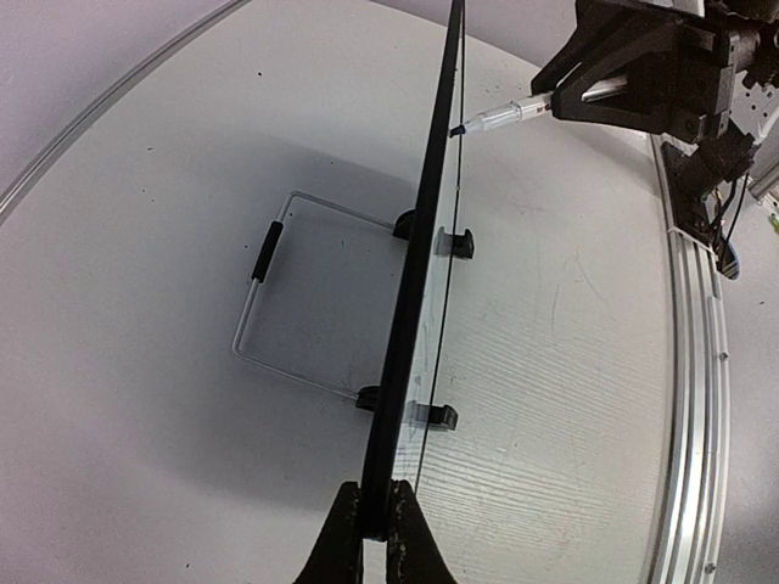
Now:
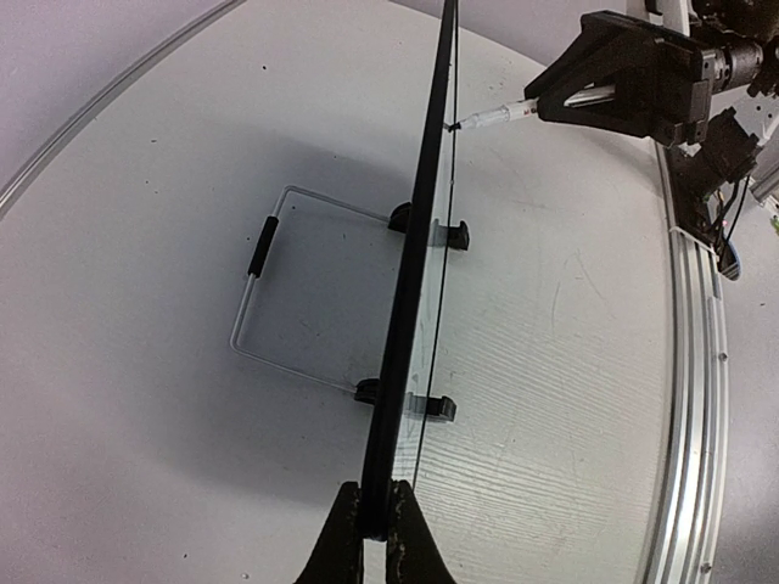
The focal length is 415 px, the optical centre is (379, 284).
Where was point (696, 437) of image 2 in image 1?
[698, 438]
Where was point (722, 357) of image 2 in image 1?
[723, 356]
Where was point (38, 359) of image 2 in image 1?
[37, 368]
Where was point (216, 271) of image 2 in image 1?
[214, 279]
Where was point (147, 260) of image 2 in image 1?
[146, 269]
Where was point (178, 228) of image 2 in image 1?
[176, 235]
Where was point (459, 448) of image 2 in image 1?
[461, 453]
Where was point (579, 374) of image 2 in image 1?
[580, 377]
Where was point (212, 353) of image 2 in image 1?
[212, 361]
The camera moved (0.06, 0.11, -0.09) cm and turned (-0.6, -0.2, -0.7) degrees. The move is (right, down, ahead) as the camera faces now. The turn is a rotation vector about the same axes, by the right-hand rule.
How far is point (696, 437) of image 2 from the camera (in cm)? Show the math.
Match in image 1: (698, 438)
Lens distortion: too large to triangulate
Depth by eye ≈ 32.5 cm
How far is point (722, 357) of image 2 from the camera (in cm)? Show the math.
Match in image 1: (723, 356)
Lens distortion: too large to triangulate
Depth by eye ≈ 37.4 cm
